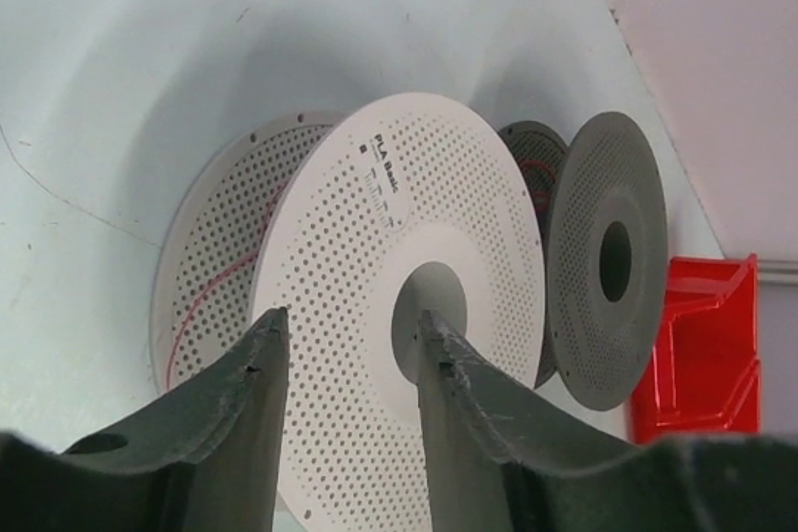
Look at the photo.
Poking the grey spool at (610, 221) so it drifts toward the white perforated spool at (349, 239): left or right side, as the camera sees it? right
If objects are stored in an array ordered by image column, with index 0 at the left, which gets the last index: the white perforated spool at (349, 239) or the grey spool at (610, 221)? the grey spool
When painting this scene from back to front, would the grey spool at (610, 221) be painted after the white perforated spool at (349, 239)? no
